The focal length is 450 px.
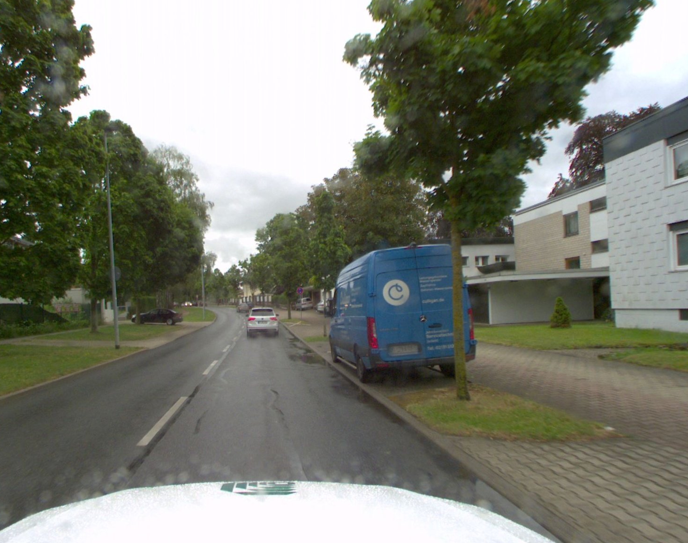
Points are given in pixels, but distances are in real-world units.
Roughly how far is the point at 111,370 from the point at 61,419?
227 inches

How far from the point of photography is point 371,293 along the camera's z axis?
8.68 metres

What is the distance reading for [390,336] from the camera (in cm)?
859

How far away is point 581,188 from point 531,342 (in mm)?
17103

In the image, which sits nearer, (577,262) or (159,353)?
(159,353)

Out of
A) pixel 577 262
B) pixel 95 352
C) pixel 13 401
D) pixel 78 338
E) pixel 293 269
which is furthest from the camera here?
pixel 293 269

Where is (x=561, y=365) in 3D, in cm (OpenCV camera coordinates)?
(431, 196, 1035)

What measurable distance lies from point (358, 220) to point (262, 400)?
26.4m

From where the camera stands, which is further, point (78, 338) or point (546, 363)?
point (78, 338)

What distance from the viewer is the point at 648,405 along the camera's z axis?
21.9ft

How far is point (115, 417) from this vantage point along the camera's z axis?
608cm

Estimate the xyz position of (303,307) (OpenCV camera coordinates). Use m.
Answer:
(-6.27, 5.07, 64.49)

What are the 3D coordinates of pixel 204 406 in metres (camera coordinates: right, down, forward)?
(-2.27, 2.16, 6.93)

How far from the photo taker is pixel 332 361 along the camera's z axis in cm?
1307

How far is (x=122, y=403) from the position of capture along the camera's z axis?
7055mm

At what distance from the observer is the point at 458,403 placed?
267 inches

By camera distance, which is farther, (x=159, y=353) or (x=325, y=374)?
(x=159, y=353)

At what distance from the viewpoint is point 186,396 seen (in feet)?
25.1

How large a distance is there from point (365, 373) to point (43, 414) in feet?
19.1

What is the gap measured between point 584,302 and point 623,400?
22.3 m

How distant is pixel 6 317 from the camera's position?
21.2 m

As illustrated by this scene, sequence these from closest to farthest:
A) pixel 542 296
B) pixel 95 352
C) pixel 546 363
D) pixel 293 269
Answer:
pixel 546 363 → pixel 95 352 → pixel 542 296 → pixel 293 269

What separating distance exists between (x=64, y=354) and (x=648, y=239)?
20.6m
